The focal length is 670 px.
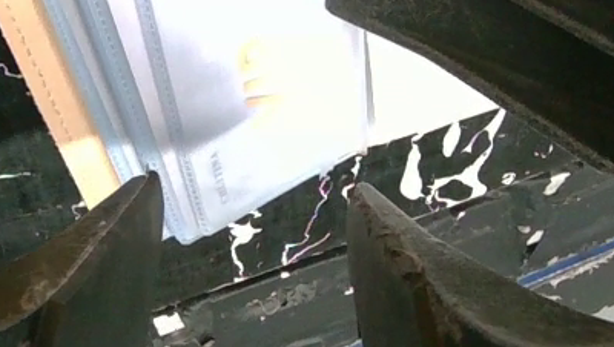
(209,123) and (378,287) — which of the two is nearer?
(378,287)

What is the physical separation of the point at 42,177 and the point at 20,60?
38 millimetres

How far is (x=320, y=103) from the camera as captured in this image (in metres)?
0.18

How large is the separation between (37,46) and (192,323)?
128 mm

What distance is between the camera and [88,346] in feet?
0.29

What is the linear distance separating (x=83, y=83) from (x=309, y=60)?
5.8 cm

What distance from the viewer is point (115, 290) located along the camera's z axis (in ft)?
0.34

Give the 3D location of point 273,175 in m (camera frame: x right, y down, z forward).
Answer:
(-0.010, 0.000, 0.193)

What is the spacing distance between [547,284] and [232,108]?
0.22m

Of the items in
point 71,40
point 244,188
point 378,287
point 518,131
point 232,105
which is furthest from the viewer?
point 518,131

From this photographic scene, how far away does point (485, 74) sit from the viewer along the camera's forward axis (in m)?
0.15

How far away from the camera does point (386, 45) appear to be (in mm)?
183

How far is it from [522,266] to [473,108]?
0.12 m

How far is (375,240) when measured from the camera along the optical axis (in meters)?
0.11

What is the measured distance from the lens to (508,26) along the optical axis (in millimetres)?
141

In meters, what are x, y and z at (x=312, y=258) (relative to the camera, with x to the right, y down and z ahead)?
(0.001, 0.030, 0.246)

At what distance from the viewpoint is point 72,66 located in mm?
150

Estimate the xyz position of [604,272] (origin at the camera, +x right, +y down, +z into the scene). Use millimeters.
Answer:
(148, 49, 348)

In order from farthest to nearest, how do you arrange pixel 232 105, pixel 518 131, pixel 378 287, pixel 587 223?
pixel 587 223, pixel 518 131, pixel 232 105, pixel 378 287

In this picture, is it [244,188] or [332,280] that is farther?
[332,280]

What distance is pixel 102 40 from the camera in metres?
0.15

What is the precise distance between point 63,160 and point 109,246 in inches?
2.96

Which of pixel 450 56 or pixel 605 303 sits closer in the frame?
pixel 450 56
